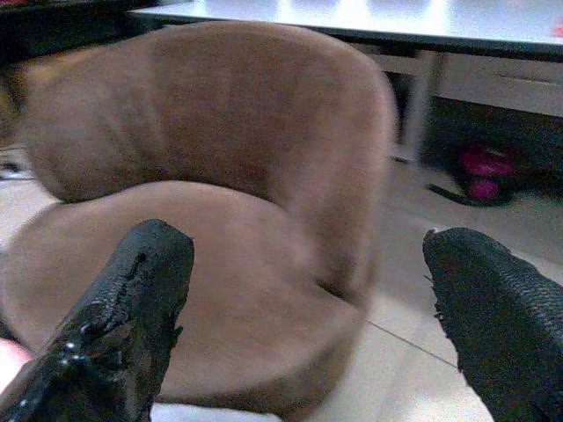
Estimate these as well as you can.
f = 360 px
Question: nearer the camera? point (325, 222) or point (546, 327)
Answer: Point (546, 327).

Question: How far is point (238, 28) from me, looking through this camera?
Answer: 84.6 centimeters.

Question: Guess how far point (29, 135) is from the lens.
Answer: 83.9 centimeters.

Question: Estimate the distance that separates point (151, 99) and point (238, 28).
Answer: 27.6 centimeters.

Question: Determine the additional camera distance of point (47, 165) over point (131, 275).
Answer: 77.7 centimeters.

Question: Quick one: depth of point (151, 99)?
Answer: 89.1 centimeters.

